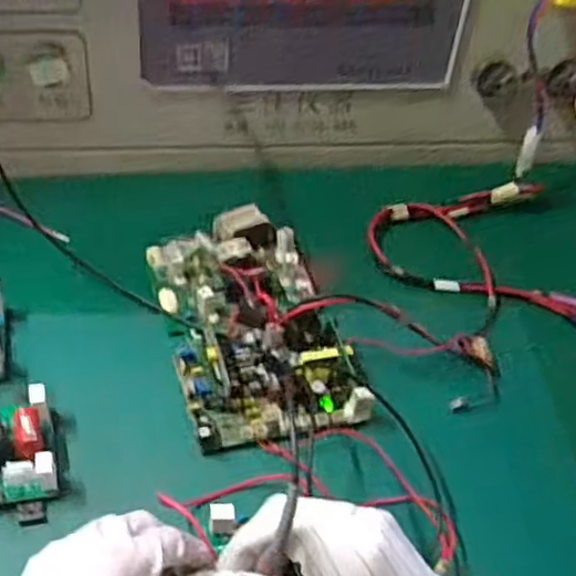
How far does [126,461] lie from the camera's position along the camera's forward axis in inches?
17.76

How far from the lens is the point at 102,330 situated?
0.534 metres

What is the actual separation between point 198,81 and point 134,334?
0.223 m

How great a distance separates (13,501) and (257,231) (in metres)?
0.285

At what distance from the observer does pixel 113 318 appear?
55.0 cm

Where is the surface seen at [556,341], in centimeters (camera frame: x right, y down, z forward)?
(20.7, 4.7, 58.0)

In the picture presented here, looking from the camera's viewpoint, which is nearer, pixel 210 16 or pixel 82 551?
pixel 82 551

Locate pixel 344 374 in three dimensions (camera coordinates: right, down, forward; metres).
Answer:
(0.038, 0.063, 0.504)

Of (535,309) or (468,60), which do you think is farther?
(468,60)

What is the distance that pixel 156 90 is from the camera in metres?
0.616

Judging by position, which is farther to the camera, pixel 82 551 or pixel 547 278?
pixel 547 278

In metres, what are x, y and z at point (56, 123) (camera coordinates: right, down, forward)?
(-0.193, -0.131, 0.609)

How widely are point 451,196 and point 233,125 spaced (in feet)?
0.689

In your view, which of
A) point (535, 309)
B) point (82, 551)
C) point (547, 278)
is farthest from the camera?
point (547, 278)

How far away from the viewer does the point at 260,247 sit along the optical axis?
58.0 cm

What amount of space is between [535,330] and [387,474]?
191 millimetres

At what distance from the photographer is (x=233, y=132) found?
655 mm

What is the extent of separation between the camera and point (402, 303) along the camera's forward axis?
0.622 m

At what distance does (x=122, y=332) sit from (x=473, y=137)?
361 mm

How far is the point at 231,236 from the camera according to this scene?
57.2cm

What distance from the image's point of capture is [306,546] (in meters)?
0.311

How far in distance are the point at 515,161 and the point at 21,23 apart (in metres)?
0.420

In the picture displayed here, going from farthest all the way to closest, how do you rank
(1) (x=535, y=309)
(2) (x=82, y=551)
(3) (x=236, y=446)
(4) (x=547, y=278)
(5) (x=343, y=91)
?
1. (4) (x=547, y=278)
2. (5) (x=343, y=91)
3. (1) (x=535, y=309)
4. (3) (x=236, y=446)
5. (2) (x=82, y=551)
